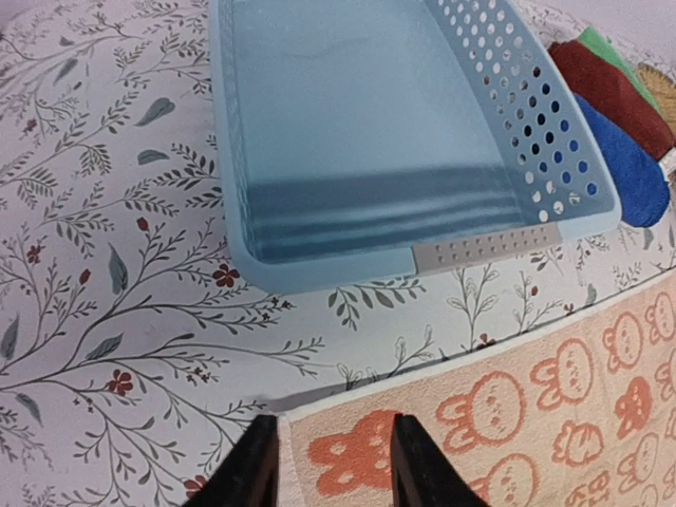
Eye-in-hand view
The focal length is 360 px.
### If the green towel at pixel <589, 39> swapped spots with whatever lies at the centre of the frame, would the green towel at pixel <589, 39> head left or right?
left

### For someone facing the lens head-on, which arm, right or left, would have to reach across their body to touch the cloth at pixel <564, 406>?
right

